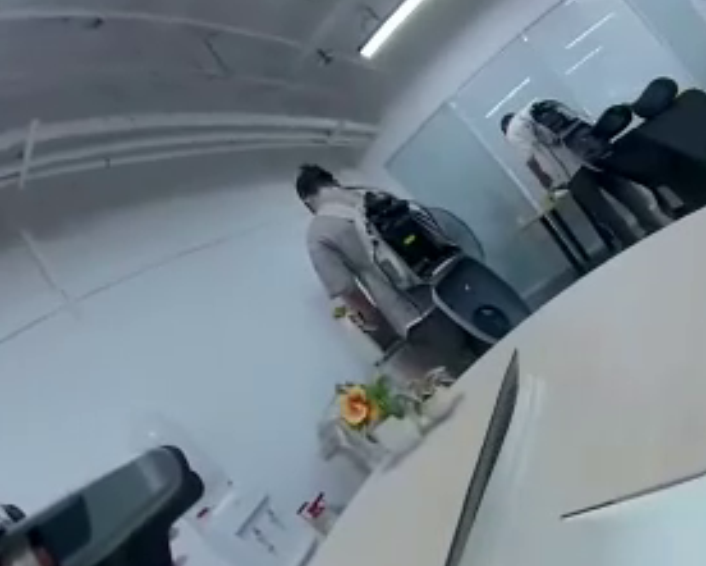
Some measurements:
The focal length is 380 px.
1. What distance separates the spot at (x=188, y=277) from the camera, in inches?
Close to 98.7 inches.
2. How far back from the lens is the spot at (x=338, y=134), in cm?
About 412.6 centimeters from the camera.
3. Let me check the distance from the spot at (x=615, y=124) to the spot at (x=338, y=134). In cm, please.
approx 295.2 centimeters
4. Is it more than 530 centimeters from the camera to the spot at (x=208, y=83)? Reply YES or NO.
NO
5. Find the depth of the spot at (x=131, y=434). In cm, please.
Its depth is about 155.3 centimeters.
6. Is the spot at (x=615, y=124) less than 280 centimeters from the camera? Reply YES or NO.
YES
